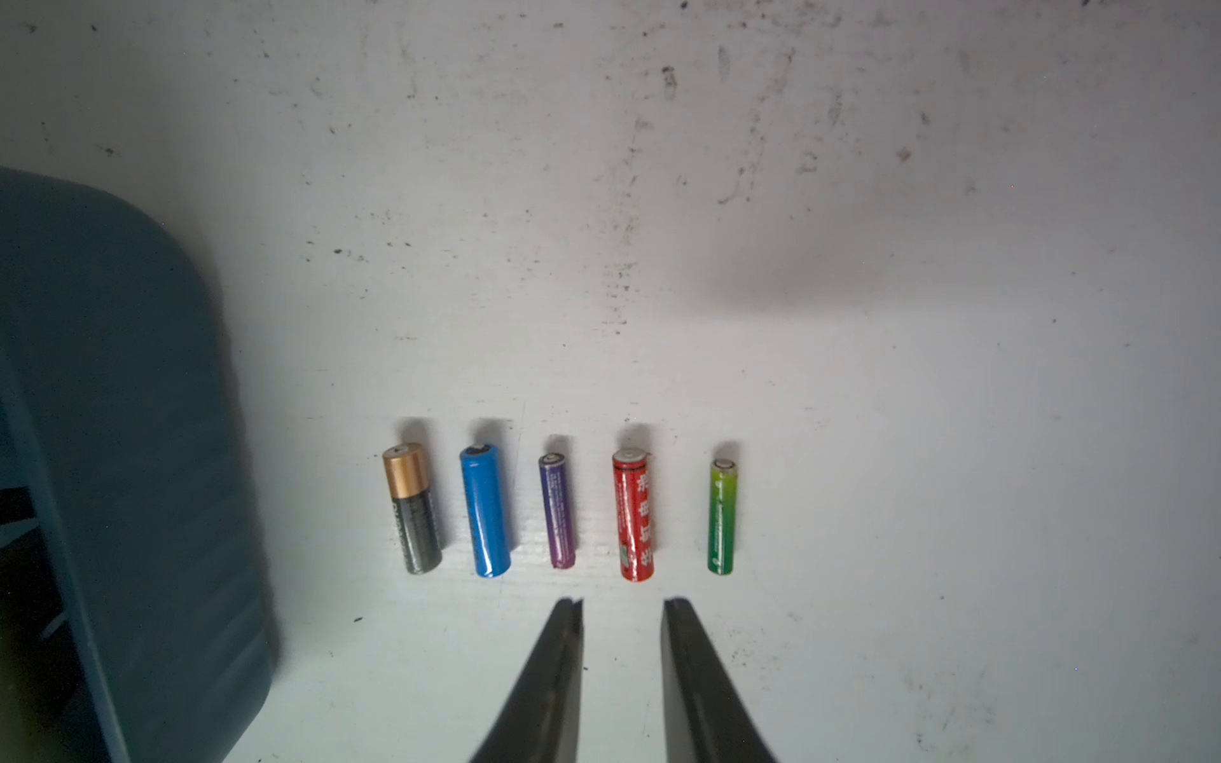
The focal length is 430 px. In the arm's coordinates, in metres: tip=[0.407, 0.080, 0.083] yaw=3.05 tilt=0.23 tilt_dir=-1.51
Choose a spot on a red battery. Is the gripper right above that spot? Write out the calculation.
Red battery: pixel (629, 462)
Where the gripper would land: (619, 485)
Gap right in the image ≈ 0.004 m
Gap up in the image ≈ 0.008 m
Image right, in the arm's axes = (cos(yaw), sin(yaw)) = (cos(3.05), sin(3.05)) = (-0.996, 0.091)
Image up, in the arm's axes = (-sin(yaw), cos(yaw)) = (-0.091, -0.996)
Move = gap right * image right + gap up * image up = 0.004 * (-0.996, 0.091) + 0.008 * (-0.091, -0.996) = (-0.005, -0.008) m
New position = tip + move = (0.407, 0.080) + (-0.005, -0.008) = (0.402, 0.072) m
Distance to move = sqrt((-0.005)^2 + (-0.008)^2) = 0.009 m
Lined up (within 0.02 m)? 0.009 < 0.02, so yes
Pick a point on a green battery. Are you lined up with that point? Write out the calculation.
Green battery: pixel (722, 496)
Where the gripper would land: (619, 485)
Gap right in the image ≈ 0.040 m
Gap up in the image ≈ -0.005 m
Image right, in the arm's axes = (cos(yaw), sin(yaw)) = (cos(3.05), sin(3.05)) = (-0.996, 0.091)
Image up, in the arm's axes = (-sin(yaw), cos(yaw)) = (-0.091, -0.996)
Move = gap right * image right + gap up * image up = 0.040 * (-0.996, 0.091) + (-0.005) * (-0.091, -0.996) = (-0.039, 0.009) m
New position = tip + move = (0.407, 0.080) + (-0.039, 0.009) = (0.368, 0.089) m
Distance to move = sqrt((-0.039)^2 + 0.009^2) = 0.040 m
Lined up (within 0.02 m)? 0.040 >= 0.02, so no
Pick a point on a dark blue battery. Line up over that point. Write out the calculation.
Dark blue battery: pixel (481, 472)
Where the gripper would land: (619, 485)
Gap right in the image ≈ -0.052 m
Gap up in the image ≈ 0.003 m
Image right, in the arm's axes = (cos(yaw), sin(yaw)) = (cos(3.05), sin(3.05)) = (-0.996, 0.091)
Image up, in the arm's axes = (-sin(yaw), cos(yaw)) = (-0.091, -0.996)
Move = gap right * image right + gap up * image up = -0.052 * (-0.996, 0.091) + 0.003 * (-0.091, -0.996) = (0.052, -0.008) m
New position = tip + move = (0.407, 0.080) + (0.052, -0.008) = (0.459, 0.072) m
Distance to move = sqrt(0.052^2 + (-0.008)^2) = 0.053 m
Already lined up (within 0.02 m)? 0.053 >= 0.02, so no
